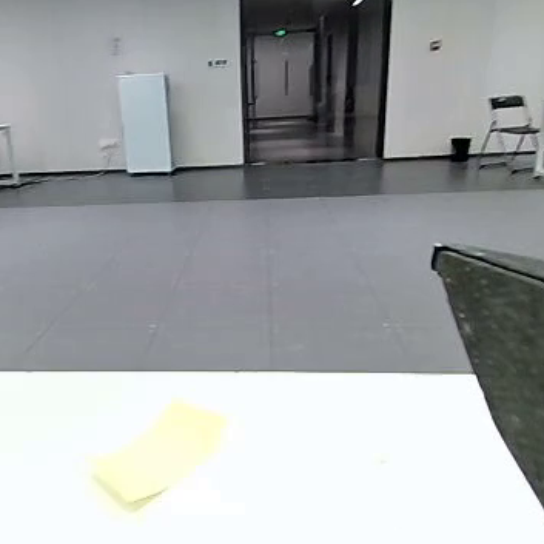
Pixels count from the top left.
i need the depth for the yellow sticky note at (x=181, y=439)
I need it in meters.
0.324 meters.
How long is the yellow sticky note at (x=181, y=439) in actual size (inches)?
3.5 inches.
